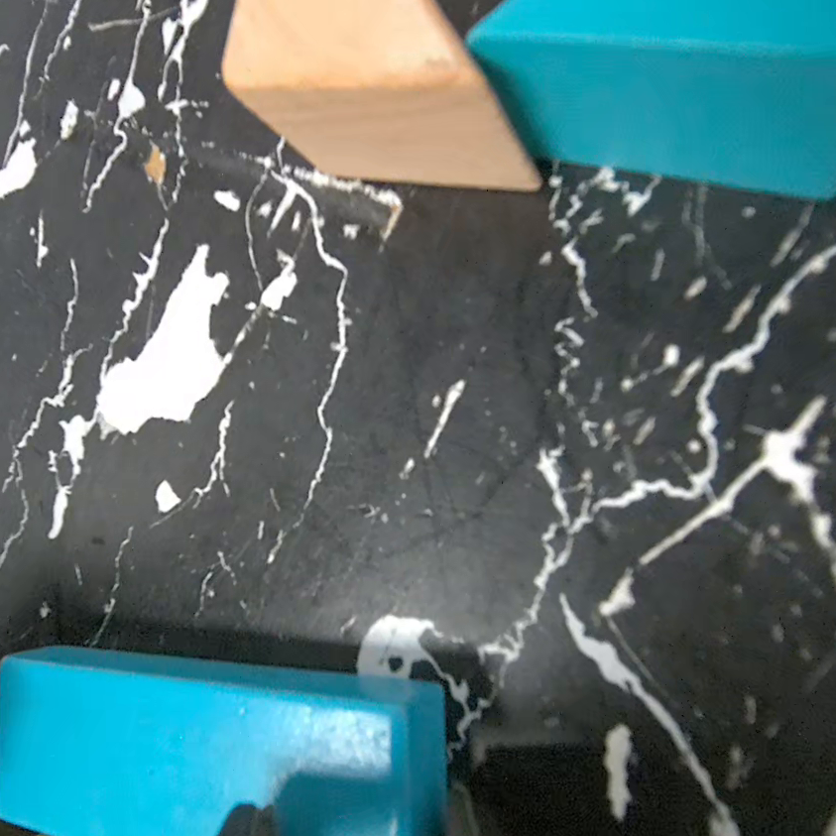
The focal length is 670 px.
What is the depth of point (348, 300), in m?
0.116
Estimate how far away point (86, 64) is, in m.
0.156
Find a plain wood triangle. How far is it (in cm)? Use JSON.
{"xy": [348, 61], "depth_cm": 8.5}
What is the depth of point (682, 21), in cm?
6.5
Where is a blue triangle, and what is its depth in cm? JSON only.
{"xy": [692, 49], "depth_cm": 6.4}
